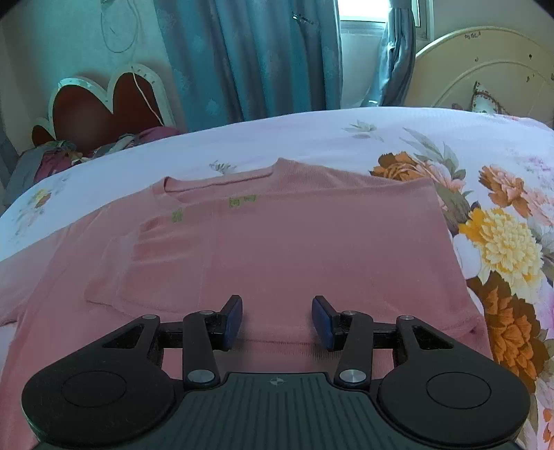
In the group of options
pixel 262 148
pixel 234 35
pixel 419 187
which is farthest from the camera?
pixel 234 35

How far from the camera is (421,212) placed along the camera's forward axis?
233mm

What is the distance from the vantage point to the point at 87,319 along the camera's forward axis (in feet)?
0.64

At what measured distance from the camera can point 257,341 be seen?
0.17 meters

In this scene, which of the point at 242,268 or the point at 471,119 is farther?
the point at 471,119

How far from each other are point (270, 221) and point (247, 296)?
0.286ft

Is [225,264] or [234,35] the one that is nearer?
[225,264]

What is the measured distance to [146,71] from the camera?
100.5 cm

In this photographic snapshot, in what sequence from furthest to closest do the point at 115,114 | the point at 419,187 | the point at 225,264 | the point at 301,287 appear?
the point at 115,114, the point at 419,187, the point at 225,264, the point at 301,287

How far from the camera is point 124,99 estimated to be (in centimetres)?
109.4

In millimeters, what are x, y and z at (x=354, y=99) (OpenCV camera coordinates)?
(379, -702, 1103)

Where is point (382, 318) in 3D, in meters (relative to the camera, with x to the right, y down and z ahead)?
(0.074, 0.057, 0.168)

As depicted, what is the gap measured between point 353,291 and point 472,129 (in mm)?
439

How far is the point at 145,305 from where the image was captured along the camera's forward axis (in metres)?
0.20

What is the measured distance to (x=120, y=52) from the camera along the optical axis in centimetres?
91.7

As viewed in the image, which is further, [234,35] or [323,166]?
[234,35]

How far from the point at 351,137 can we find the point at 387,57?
3.138 feet

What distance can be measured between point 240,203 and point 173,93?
4.030 feet

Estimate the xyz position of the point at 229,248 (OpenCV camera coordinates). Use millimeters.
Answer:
(-47, 8, 238)

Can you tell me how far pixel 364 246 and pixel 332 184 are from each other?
0.323 feet

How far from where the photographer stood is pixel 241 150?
381mm

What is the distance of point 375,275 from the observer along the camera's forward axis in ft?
0.64

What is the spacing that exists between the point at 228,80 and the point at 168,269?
115.0 centimetres
